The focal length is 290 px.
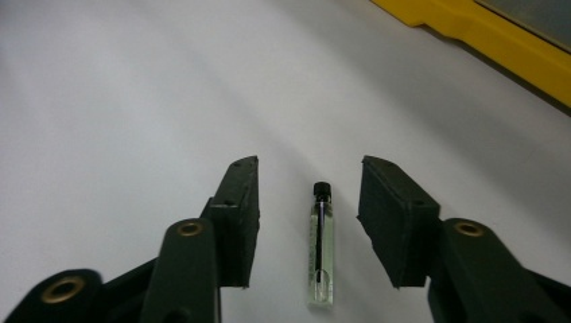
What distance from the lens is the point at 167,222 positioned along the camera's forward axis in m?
0.136

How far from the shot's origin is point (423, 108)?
0.526 feet

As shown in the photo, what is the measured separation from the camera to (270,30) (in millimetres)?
194

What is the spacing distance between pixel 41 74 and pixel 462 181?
0.824 ft

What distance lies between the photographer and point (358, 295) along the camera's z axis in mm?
119

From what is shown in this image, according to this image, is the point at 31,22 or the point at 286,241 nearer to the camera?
the point at 286,241

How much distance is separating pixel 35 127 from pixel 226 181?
0.150 metres

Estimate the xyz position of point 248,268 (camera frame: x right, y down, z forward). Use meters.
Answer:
(-0.010, 0.029, 0.078)

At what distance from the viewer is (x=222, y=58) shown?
0.602 feet

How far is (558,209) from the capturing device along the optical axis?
0.132m

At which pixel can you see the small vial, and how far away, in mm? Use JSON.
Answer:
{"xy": [321, 245], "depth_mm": 125}

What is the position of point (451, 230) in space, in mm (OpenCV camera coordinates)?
(38, 16, 66)

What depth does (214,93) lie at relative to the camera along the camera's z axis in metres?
0.171

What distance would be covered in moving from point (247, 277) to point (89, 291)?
3.5 cm

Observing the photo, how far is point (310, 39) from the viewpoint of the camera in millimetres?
188

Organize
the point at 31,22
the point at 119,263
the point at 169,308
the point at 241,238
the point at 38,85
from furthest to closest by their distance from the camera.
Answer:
the point at 31,22 > the point at 38,85 > the point at 119,263 > the point at 241,238 > the point at 169,308

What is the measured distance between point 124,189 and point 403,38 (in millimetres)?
185

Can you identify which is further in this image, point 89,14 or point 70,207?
point 89,14
